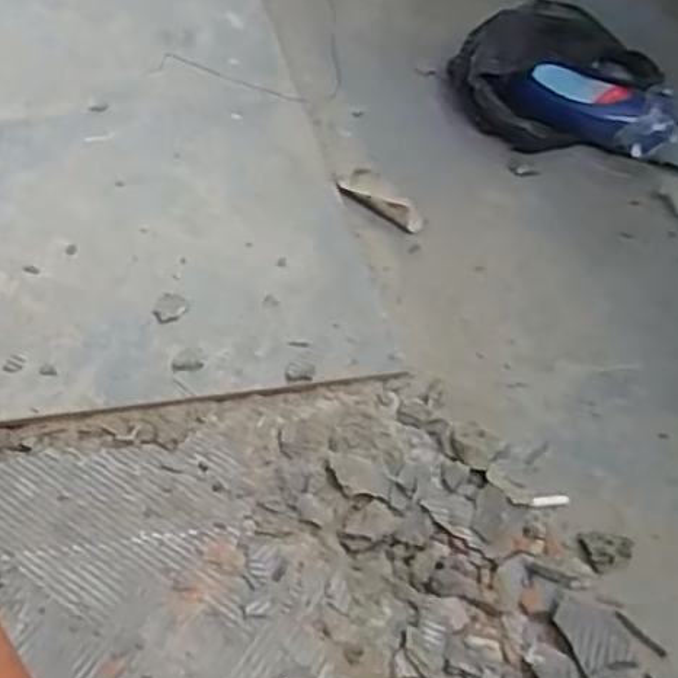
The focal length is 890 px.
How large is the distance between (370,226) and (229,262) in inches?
6.40

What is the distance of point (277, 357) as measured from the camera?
2.384 ft

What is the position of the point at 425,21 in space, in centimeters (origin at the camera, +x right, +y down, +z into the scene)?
(10.9, -41.3, 116.0)

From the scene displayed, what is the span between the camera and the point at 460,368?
776mm

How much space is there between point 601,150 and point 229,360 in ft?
1.657

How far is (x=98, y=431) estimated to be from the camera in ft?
2.201

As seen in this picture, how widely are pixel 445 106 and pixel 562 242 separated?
0.234m

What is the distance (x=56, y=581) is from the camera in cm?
59.0

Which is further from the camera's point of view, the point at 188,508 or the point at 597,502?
the point at 597,502

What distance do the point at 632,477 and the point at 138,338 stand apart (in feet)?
1.322

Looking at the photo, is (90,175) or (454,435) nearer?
(454,435)

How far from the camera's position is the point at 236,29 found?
1061 millimetres

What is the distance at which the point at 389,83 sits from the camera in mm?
1072

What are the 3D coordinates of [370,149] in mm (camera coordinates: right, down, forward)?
(32, -208, 976)

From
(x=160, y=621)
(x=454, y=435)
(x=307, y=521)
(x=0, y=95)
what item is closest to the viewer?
(x=160, y=621)

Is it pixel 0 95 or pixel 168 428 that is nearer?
pixel 168 428

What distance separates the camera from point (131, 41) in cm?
101.7

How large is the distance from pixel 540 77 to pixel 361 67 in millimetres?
216

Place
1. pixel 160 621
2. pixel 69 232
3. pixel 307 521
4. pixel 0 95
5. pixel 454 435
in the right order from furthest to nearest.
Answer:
pixel 0 95
pixel 69 232
pixel 454 435
pixel 307 521
pixel 160 621

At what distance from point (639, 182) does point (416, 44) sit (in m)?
0.326

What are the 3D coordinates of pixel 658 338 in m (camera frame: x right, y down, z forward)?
(0.278, -0.002, 0.831)

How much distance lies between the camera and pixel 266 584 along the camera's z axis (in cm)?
61.0

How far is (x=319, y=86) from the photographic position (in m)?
1.051
